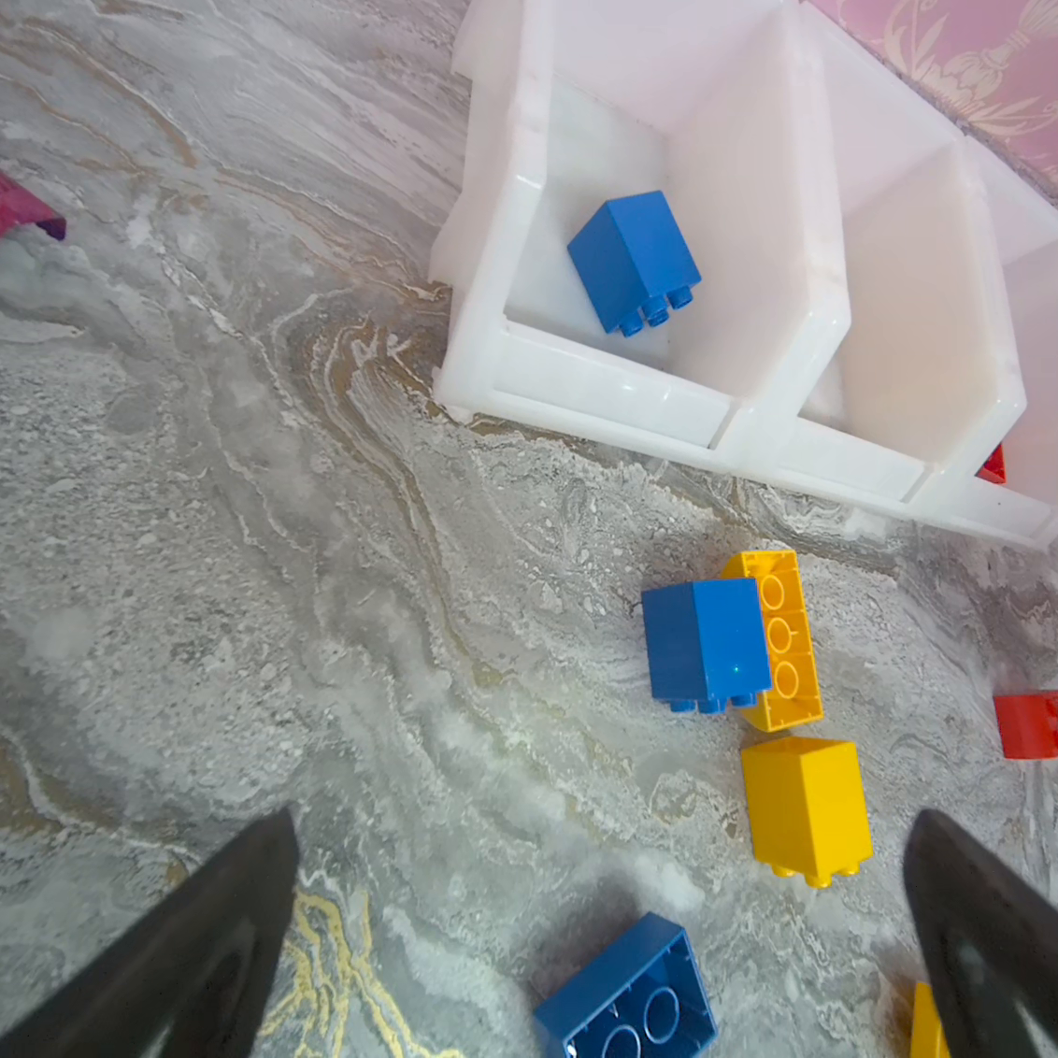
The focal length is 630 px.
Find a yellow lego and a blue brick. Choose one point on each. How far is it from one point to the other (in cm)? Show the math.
Yellow lego: at (804, 779), depth: about 22.8 cm
Blue brick: at (704, 620), depth: about 22.0 cm
Difference across the image: about 6.8 cm
Depth difference = 22.8 - 22.0 = 0.8 cm
Total distance = sqrt(difference across the image^2 + depth difference^2) = sqrt(6.8^2 + 0.8^2) = 6.8 cm
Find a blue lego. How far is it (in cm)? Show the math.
Pixel: (629, 250)
Edges: (584, 285), (684, 240)
Size in the image = sqrt((684 - 584)^2 + (285 - 240)^2) = 110 px
True size: about 4.3 cm
Depth = focal length * true size / size in the image = 630 * 4.3 / 110 = 24.6 cm
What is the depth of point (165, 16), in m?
0.200
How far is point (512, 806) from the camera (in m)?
0.202
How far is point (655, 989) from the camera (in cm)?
19.1
